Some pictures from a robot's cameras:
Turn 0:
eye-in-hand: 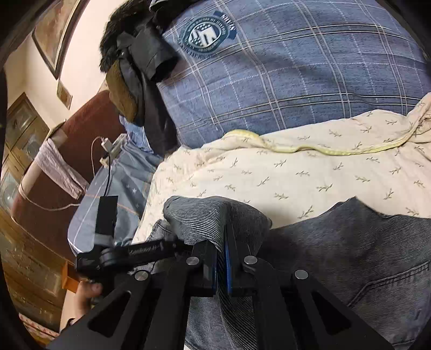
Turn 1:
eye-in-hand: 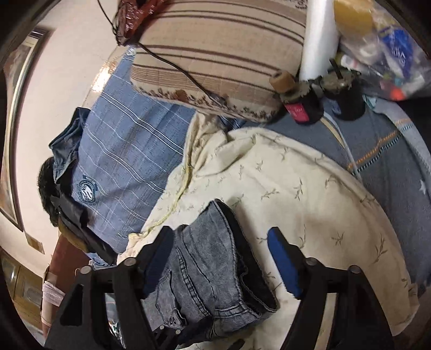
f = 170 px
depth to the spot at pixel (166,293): 0.182 m.
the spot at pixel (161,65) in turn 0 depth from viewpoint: 0.338 m.
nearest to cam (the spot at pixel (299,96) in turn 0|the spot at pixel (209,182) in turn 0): The spot at pixel (299,96) in turn 0.
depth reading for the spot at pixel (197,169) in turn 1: 0.433 m.
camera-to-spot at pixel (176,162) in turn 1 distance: 0.480 m.
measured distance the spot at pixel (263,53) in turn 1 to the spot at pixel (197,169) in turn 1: 0.319 m.
